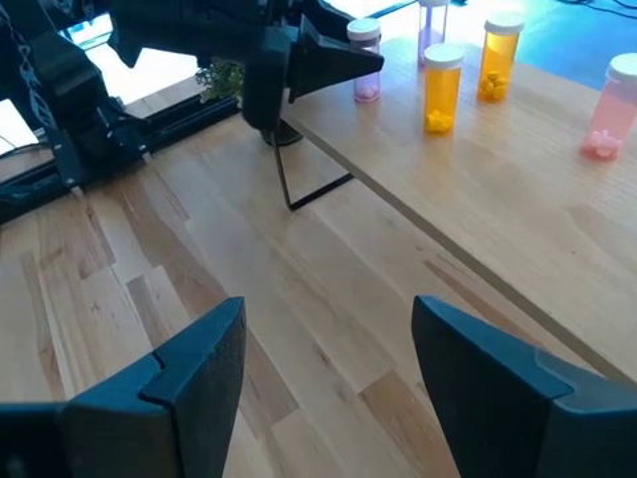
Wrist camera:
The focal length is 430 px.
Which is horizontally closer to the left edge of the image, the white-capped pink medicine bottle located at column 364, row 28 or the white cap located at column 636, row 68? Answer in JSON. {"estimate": "the white-capped pink medicine bottle"}
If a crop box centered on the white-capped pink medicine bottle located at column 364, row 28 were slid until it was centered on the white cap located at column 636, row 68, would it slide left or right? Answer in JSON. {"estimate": "right"}
